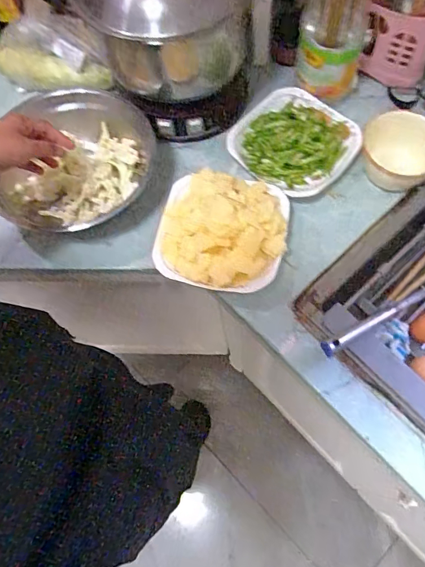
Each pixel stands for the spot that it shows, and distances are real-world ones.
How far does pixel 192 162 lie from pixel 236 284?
242mm

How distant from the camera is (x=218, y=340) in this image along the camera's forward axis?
1.138 meters

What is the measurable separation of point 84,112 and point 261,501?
3.631 feet

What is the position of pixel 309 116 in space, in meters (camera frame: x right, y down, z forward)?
(0.159, -0.270, 0.681)

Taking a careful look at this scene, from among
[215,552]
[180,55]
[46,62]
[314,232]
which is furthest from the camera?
[215,552]

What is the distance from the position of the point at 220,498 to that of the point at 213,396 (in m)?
0.303

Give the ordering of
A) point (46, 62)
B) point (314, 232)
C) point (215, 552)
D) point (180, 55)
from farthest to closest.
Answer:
point (215, 552), point (46, 62), point (314, 232), point (180, 55)

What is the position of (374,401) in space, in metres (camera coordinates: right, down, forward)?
(0.214, 0.156, 0.530)

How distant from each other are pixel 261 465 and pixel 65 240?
0.919 m

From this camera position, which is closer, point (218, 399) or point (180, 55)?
point (180, 55)

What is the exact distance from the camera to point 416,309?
644 mm

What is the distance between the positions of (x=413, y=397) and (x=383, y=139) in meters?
0.391

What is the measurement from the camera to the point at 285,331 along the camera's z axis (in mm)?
579

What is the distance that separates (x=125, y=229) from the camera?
0.675 metres

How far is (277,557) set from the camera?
3.763 feet

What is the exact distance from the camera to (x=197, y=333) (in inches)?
44.89

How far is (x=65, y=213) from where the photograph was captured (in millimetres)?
674

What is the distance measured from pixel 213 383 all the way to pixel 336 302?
745mm

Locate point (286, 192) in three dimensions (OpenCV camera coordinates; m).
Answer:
(0.115, -0.138, 0.639)

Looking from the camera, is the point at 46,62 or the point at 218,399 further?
the point at 218,399

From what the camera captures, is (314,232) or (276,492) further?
(276,492)

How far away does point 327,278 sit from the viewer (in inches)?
24.06

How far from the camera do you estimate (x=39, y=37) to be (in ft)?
2.298
